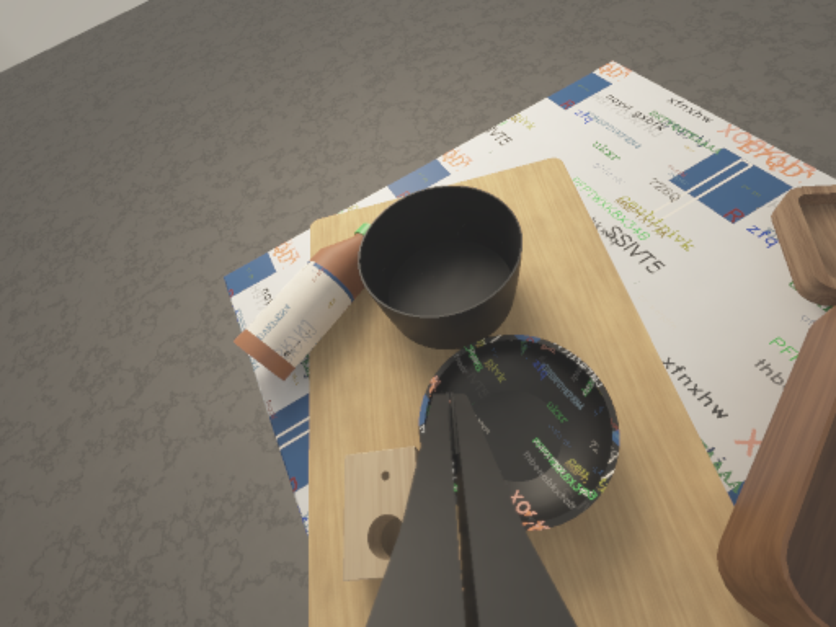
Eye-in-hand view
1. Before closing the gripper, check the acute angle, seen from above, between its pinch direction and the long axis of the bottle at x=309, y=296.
approx. 54°
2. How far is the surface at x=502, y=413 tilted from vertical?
approx. 90°
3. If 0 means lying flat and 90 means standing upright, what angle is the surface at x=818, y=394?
approx. 90°
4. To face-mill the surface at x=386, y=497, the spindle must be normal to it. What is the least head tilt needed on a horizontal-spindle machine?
approx. 90°
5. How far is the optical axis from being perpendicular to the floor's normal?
approx. 58°
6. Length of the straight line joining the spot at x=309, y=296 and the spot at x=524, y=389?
approx. 0.20 m
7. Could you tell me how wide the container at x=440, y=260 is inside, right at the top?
approx. 0.13 m
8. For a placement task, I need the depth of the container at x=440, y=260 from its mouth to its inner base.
approx. 0.07 m
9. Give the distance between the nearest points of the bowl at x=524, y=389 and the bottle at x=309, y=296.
approx. 0.12 m
